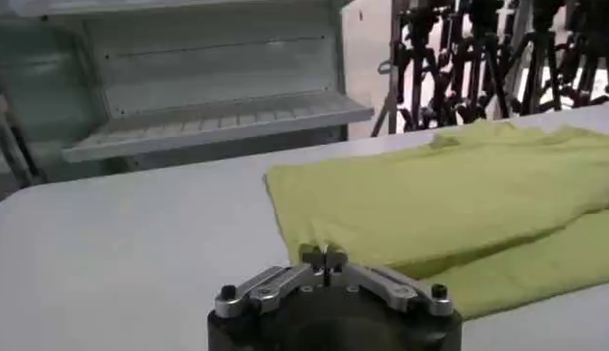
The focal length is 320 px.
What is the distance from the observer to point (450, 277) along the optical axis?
24.6cm

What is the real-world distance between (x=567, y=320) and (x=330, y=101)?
3.351 ft

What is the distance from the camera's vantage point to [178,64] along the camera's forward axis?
1175mm

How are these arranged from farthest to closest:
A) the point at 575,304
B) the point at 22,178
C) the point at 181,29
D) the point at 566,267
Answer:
the point at 181,29
the point at 22,178
the point at 566,267
the point at 575,304

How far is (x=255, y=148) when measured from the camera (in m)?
1.329

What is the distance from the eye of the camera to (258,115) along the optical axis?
1.055 meters

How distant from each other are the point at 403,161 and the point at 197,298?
32.8cm

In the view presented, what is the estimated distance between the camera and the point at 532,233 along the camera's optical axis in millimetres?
282

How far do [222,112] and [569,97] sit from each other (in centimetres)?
133.3

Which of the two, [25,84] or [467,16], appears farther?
[467,16]

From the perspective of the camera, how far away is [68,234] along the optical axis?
345 millimetres

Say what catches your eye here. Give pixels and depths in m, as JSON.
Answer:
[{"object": "T-shirt", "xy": [448, 197], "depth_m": 0.354}]

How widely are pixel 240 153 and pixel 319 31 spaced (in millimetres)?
577

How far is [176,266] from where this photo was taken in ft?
0.926

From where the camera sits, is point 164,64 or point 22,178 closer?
point 22,178

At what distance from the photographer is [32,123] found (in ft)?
2.564

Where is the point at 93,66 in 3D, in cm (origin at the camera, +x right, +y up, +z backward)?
(-74.4, 38.6, -111.9)

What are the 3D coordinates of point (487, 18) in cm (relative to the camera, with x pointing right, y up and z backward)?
(67.3, 57.7, -116.8)
